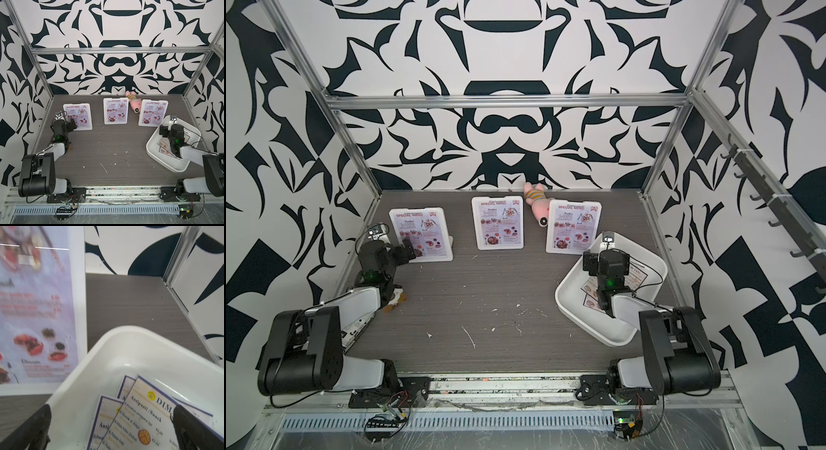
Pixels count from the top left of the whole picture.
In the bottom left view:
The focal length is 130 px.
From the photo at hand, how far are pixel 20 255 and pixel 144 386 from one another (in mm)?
194

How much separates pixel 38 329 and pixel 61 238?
0.230ft

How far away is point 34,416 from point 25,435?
0.043 feet

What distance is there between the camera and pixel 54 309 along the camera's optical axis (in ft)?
0.352

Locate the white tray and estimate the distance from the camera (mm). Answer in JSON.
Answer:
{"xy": [137, 331], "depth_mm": 163}

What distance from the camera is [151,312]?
1.016 ft

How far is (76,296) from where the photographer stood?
10.3cm

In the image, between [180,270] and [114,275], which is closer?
[114,275]

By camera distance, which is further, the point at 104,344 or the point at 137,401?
the point at 137,401

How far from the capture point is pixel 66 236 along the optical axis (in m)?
0.082

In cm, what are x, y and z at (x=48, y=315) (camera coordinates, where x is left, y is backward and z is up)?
(5.4, -11.0, 1.8)

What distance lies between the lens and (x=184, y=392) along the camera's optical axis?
0.605 feet

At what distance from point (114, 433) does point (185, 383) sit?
117 millimetres

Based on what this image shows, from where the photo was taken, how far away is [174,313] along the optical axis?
317 mm

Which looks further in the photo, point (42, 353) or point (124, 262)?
point (124, 262)

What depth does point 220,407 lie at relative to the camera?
167mm

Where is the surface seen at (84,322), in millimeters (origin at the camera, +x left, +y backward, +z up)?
(24, -114, 13)

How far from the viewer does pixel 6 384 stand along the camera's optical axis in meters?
0.151
